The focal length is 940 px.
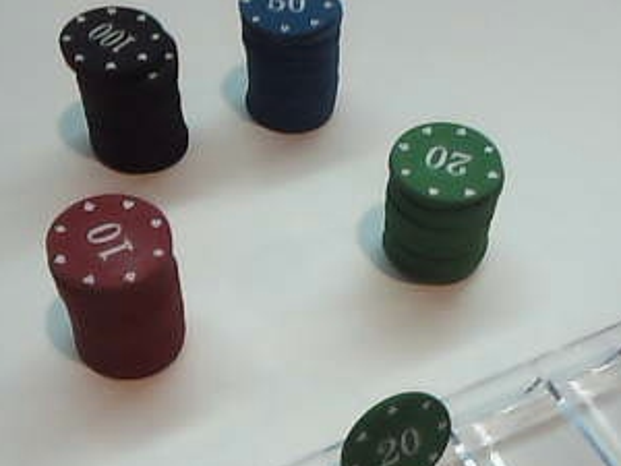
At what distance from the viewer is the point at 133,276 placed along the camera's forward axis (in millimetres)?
281

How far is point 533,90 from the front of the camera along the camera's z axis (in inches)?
16.98

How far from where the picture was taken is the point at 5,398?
31.1 cm

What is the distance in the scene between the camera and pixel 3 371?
318 mm

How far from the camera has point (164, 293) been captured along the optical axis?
29.6cm

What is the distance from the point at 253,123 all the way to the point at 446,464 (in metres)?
0.174

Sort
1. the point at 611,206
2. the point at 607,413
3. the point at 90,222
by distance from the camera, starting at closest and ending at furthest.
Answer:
the point at 90,222 → the point at 607,413 → the point at 611,206

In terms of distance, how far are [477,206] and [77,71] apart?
152 mm

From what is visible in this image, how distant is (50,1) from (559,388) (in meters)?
0.294

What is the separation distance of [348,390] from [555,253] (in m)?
0.105

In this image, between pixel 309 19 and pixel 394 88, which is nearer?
pixel 309 19

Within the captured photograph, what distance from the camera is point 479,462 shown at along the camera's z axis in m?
0.306

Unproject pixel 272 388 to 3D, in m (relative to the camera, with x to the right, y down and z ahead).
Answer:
(-0.013, 0.054, 0.320)

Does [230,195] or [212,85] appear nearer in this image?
[230,195]

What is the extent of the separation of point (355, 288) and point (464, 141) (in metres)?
0.067

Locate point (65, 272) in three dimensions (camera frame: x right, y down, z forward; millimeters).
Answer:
(-74, 12, 281)

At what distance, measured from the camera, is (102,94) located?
1.152 ft

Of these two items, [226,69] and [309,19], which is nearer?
[309,19]

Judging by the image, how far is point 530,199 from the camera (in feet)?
1.268

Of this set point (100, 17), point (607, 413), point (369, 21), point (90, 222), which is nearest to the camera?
point (90, 222)

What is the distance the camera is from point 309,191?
1.253ft

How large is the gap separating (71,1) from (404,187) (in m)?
0.220

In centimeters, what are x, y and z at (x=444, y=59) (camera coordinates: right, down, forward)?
(6.2, -8.0, 44.2)
